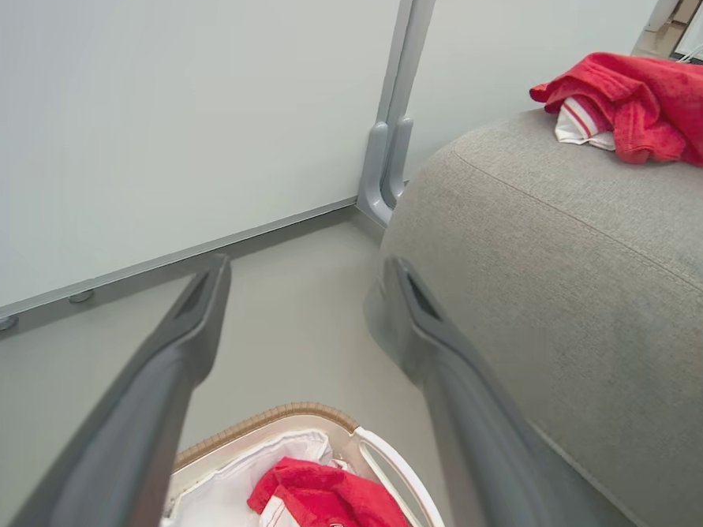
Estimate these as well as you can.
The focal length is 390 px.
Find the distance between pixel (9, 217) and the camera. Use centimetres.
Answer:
39.4 centimetres.
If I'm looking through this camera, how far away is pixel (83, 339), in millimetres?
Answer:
525 millimetres.
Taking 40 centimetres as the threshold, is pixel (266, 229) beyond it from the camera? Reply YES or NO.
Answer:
YES.
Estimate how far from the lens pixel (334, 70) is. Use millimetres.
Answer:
580 millimetres.
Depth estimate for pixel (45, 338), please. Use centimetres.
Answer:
51.3 centimetres.
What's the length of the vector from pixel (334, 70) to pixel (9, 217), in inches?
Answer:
19.0 inches.
